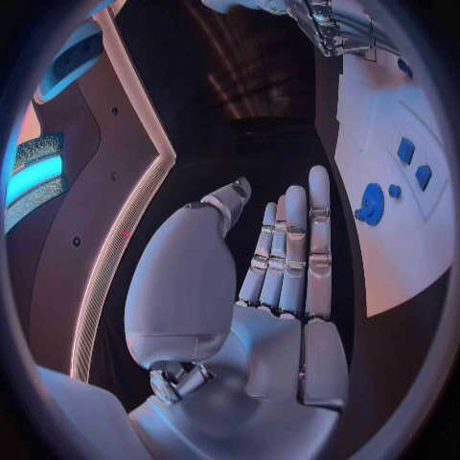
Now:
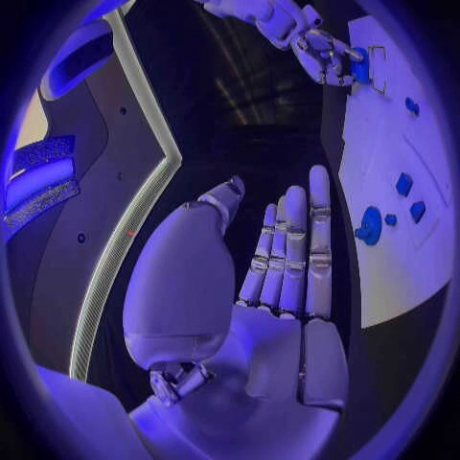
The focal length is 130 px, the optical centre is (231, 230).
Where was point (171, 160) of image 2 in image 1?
[164, 158]
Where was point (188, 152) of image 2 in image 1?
[182, 150]
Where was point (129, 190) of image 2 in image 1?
[123, 190]
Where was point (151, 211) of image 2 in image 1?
[146, 211]
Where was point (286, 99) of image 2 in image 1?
[279, 90]
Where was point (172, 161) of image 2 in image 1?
[166, 159]
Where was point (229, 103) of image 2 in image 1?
[222, 98]
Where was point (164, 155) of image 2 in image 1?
[158, 154]
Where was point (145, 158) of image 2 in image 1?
[138, 158]
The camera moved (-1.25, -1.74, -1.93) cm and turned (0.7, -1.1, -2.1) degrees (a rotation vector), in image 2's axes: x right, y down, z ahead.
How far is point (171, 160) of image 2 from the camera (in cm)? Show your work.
In image 1: (164, 158)
Lens distortion: too large to triangulate
Depth ≈ 143.7 cm
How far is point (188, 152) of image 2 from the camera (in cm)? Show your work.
In image 1: (182, 150)
Lens distortion: too large to triangulate
Depth ≈ 157.2 cm
